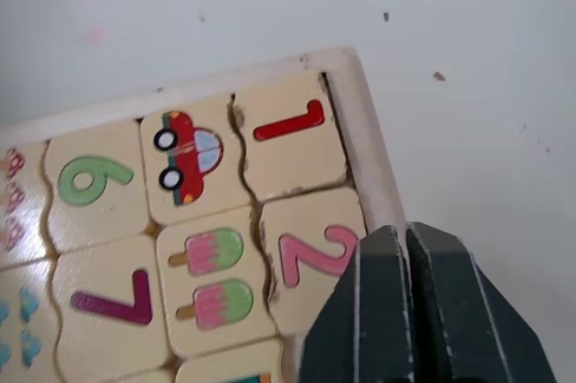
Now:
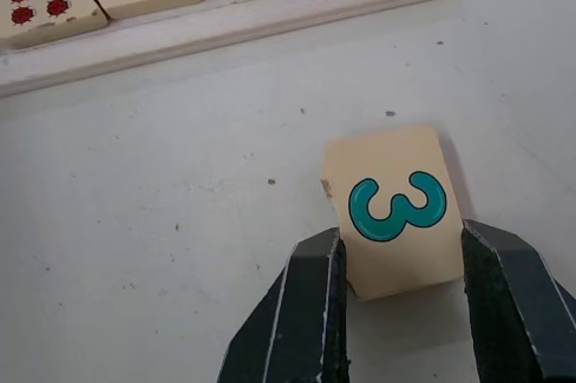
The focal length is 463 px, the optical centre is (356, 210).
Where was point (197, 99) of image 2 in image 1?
out of view
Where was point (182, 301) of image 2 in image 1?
out of view
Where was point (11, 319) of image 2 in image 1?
out of view
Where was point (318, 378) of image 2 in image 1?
on the gripper
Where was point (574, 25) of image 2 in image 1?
out of view
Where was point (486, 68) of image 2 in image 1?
out of view
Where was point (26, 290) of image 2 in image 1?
out of view
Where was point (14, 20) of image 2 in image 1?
out of view
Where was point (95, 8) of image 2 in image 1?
out of view
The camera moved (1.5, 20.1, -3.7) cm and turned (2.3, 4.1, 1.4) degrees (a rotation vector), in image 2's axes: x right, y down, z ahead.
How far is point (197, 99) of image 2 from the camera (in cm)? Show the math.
In image 1: out of view, so can't triangulate
Estimated depth: about 11.4 cm
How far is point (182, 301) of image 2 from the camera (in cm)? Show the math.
In image 1: out of view, so can't triangulate
Estimated depth: about 9.9 cm
